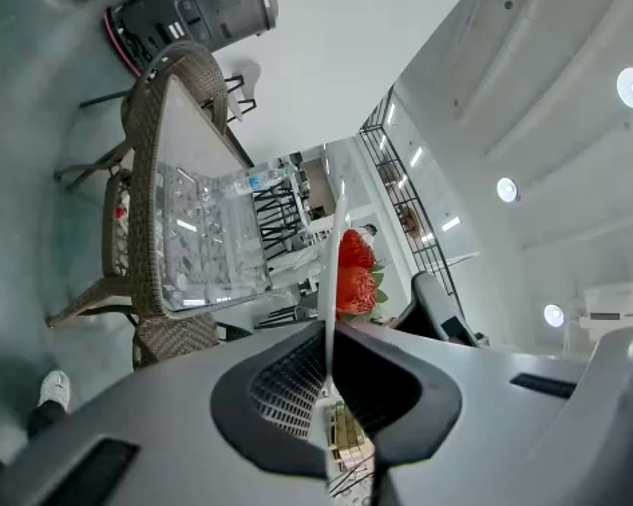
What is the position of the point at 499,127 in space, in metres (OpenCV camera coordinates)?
(4.497, -2.913, 3.249)

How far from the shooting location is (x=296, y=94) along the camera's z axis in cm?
207.6

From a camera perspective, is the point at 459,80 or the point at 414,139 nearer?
the point at 459,80

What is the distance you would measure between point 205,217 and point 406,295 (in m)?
4.572

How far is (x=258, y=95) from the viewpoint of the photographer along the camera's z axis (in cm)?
194.7

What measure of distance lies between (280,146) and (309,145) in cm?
53.2

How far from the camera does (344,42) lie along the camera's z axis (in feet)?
4.756

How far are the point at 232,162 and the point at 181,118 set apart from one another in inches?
13.50

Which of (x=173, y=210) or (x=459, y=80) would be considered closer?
(x=173, y=210)

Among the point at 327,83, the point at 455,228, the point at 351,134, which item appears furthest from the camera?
the point at 455,228

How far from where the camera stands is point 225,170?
67.8cm

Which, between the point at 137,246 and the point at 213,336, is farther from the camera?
the point at 213,336

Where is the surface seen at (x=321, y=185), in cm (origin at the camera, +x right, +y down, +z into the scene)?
(19.1, -252.5, 725.4)

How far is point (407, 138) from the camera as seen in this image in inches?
235.85

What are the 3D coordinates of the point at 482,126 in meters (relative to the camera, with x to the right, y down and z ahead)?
(4.316, -3.150, 3.645)

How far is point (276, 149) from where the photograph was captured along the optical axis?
307.4cm

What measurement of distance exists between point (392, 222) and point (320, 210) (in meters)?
3.182

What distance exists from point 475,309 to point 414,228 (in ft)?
10.846

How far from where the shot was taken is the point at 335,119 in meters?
2.732

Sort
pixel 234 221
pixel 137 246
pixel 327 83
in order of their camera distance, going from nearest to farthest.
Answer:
1. pixel 137 246
2. pixel 234 221
3. pixel 327 83

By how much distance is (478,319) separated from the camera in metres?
4.984

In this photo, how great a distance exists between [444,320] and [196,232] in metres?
0.494

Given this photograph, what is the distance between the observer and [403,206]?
5007 millimetres
